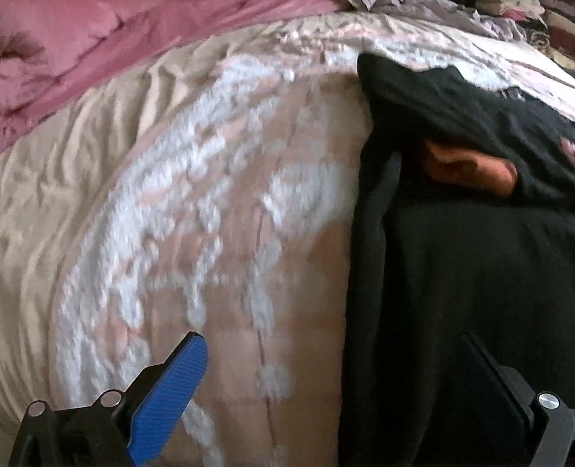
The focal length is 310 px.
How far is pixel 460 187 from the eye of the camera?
0.179 metres

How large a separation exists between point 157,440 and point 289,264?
0.371ft

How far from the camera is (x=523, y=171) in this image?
169 mm

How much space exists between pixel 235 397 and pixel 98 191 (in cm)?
21.4

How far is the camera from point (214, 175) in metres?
0.224

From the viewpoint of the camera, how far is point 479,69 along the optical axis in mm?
394

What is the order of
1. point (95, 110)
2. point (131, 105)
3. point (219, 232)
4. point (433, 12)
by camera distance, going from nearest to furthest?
1. point (219, 232)
2. point (131, 105)
3. point (95, 110)
4. point (433, 12)

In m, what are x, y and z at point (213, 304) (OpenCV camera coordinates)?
(-0.039, 0.036, 0.152)

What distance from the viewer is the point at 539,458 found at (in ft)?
0.105

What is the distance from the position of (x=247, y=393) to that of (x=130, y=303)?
0.277 ft

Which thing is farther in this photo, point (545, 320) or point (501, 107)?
point (501, 107)

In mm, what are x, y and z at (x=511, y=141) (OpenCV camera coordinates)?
(194, -86, 207)

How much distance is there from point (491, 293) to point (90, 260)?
245 mm

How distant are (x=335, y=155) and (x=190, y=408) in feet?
0.646

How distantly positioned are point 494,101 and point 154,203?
0.373m

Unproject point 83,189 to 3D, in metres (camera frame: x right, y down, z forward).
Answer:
(-0.199, -0.045, 0.246)

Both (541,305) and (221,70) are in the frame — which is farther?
(221,70)

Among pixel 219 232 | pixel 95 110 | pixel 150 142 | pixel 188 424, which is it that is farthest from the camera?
pixel 95 110

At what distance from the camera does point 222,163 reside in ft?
0.767

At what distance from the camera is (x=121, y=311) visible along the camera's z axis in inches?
6.03

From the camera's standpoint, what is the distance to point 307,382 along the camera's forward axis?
129mm

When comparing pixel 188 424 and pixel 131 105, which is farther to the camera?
pixel 131 105

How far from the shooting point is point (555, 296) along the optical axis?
0.127 m
